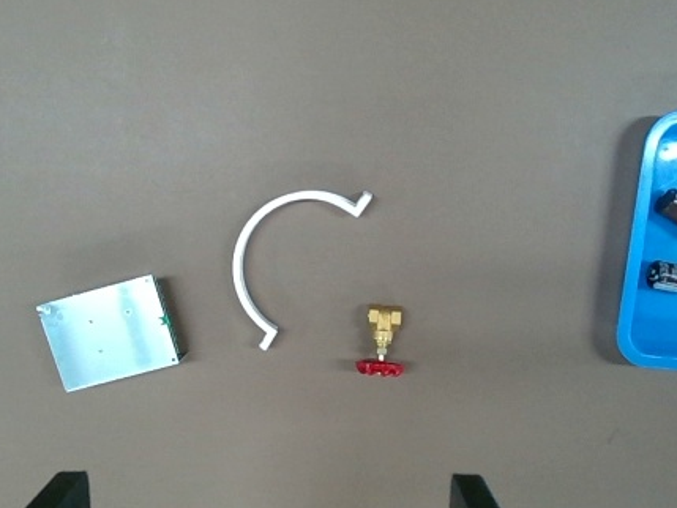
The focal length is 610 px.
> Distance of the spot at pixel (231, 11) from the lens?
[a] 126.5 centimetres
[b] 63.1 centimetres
b
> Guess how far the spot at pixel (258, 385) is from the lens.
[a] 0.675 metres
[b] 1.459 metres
a
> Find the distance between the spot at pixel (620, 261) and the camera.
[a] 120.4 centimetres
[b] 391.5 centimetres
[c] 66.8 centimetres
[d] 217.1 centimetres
c
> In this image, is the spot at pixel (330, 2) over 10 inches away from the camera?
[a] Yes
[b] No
a
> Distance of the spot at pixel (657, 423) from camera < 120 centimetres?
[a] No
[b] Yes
b
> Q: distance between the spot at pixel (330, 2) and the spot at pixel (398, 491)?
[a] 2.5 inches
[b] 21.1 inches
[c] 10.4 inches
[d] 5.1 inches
b
